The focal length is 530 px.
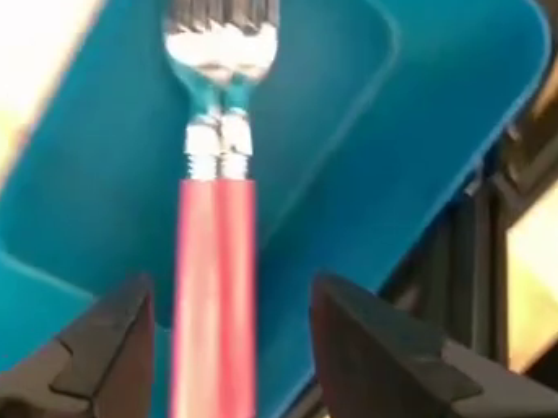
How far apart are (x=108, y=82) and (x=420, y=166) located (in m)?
0.118

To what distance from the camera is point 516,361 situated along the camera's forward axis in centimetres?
33.8

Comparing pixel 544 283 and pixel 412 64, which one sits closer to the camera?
pixel 412 64

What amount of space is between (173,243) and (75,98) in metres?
0.075

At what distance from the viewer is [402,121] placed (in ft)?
0.703

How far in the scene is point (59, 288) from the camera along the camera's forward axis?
0.713ft

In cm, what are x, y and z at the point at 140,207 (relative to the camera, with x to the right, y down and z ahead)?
(-5.9, -0.1, 21.7)

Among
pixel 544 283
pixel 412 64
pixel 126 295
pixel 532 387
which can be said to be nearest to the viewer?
pixel 532 387

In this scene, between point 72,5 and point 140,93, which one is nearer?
point 72,5

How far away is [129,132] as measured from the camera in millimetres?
204

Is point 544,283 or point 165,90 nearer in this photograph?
point 165,90

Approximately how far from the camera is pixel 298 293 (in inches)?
8.07

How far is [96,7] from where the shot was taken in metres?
0.182

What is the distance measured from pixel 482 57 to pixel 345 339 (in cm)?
13.8

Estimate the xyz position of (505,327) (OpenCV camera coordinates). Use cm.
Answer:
(6.7, 3.6, 17.2)

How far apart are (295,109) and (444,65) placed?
2.28 inches

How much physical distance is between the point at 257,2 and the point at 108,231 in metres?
0.109

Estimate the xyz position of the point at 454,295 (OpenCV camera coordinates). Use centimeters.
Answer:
(5.4, 2.7, 17.7)

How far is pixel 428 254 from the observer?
0.192 m

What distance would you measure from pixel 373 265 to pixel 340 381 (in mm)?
96

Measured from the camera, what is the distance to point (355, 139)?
23.1cm

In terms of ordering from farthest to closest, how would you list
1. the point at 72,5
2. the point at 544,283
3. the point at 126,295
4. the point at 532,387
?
the point at 544,283 > the point at 72,5 > the point at 126,295 > the point at 532,387

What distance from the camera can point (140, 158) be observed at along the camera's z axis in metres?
0.209
